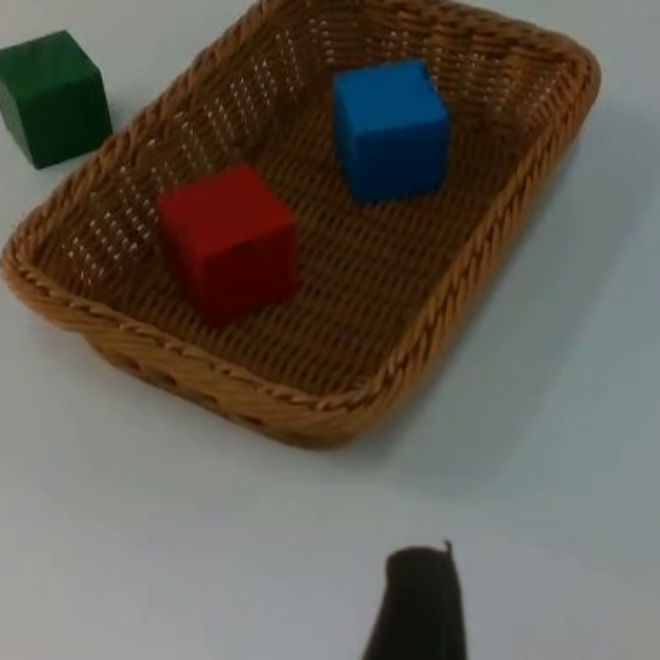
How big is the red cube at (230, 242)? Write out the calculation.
Actual size ≈ 6.6 cm
Edge pixels: (204, 179), (258, 308)
Apparent size = √((258 - 204)² + (308 - 179)²) = 140 px
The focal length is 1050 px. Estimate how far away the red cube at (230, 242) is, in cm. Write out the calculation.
Distance from the camera = focal length × actual size / apparent size = 1050 × 6.6 / 140 = 49.5 cm
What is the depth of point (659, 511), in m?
0.45
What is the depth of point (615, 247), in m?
0.56
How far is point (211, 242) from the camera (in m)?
0.47
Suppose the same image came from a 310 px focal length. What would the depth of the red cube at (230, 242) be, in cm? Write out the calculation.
Distance from the camera = focal length × actual size / apparent size = 310 × 6.6 / 140 = 14.6 cm
